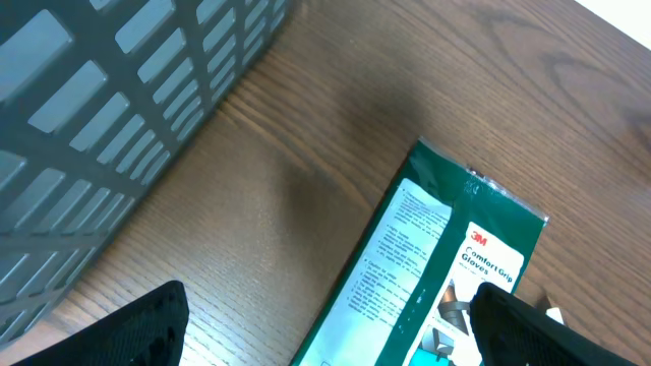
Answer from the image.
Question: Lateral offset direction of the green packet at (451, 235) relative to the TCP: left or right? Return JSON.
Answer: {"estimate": "right"}

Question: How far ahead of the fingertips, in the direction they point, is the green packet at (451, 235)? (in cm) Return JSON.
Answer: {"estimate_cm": 16.2}

